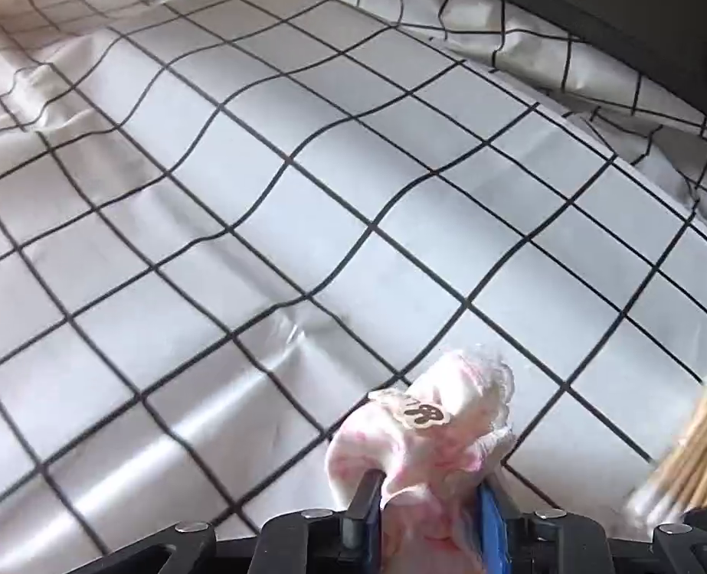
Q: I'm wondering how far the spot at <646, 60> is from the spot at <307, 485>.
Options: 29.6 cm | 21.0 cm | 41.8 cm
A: 29.6 cm
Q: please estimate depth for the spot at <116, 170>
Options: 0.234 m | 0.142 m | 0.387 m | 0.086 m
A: 0.234 m
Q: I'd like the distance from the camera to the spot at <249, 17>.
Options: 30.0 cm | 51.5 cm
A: 30.0 cm
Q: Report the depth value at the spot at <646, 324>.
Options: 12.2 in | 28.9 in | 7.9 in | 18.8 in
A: 7.9 in
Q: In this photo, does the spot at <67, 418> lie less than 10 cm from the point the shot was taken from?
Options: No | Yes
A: No
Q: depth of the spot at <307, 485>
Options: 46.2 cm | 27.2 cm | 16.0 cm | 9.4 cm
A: 16.0 cm
